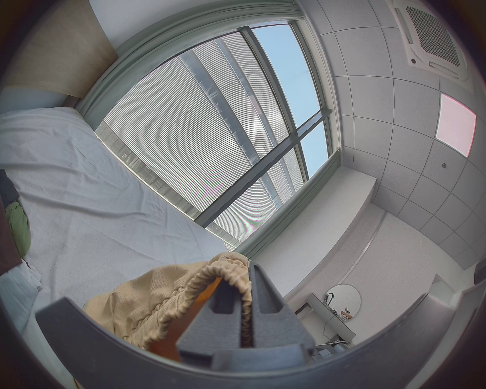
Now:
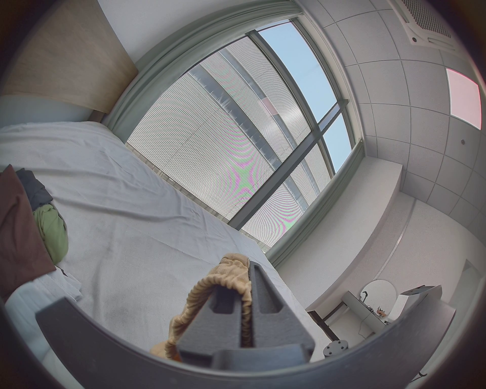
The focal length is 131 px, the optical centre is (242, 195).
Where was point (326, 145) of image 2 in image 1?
[302, 151]
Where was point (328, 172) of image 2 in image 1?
[301, 176]
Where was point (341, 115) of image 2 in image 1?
[322, 123]
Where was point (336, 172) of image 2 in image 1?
[310, 178]
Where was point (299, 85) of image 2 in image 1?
[285, 88]
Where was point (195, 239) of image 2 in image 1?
[151, 237]
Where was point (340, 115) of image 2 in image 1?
[321, 123]
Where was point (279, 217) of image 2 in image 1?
[249, 216]
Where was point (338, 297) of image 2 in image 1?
[302, 299]
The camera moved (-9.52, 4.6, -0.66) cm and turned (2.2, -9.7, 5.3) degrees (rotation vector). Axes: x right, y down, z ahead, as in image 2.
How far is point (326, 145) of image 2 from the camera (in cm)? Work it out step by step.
In image 1: (302, 151)
Lens distortion: too large to triangulate
Estimated depth ~ 160.5 cm
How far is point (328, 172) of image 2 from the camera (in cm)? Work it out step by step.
In image 1: (301, 176)
Lens distortion: too large to triangulate
Estimated depth ~ 185.5 cm
